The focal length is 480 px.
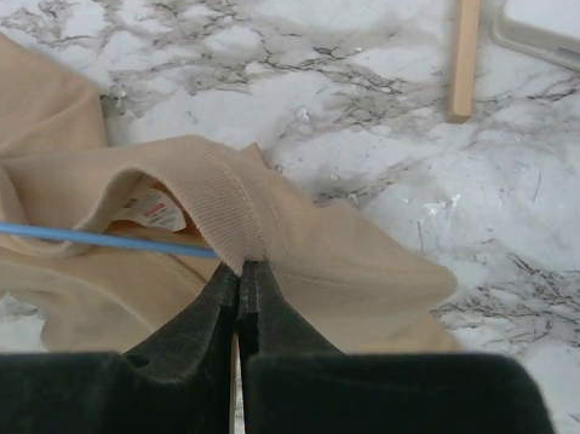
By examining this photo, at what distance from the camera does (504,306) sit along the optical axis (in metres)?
0.329

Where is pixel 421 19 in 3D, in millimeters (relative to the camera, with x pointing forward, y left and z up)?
(338, -93, 140)

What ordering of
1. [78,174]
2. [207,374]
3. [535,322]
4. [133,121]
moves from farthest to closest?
[133,121]
[535,322]
[78,174]
[207,374]

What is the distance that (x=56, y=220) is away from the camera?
20.6 centimetres

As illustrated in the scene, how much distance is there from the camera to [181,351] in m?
0.079

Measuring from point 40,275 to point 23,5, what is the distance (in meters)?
0.285

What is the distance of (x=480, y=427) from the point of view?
3.2 centimetres

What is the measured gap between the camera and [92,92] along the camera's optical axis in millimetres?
347

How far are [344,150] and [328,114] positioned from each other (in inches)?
1.14

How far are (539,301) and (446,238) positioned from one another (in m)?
0.073

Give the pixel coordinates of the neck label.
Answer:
[153, 210]

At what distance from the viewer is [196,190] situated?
0.155 metres

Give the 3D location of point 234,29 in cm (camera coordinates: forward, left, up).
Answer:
(35.6, 4.2, 14.2)

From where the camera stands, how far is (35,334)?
0.375 m

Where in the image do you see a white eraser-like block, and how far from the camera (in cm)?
(579, 25), 28.6 cm

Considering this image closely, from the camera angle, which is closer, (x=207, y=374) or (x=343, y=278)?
(x=207, y=374)

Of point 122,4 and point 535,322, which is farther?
point 122,4

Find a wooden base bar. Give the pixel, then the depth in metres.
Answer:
[466,25], 0.312 metres

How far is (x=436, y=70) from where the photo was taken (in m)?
0.337

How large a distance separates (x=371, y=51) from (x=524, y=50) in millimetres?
101
